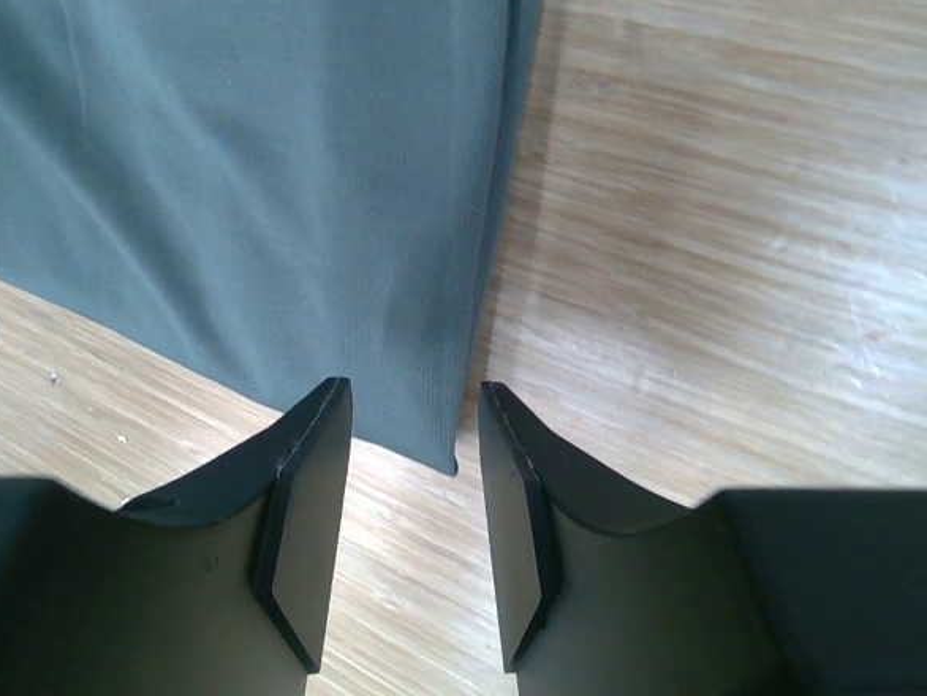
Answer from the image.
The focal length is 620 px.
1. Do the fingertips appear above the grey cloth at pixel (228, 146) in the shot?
No
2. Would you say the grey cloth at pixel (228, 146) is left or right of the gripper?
Left
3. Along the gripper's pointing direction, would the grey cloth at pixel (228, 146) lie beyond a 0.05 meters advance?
Yes
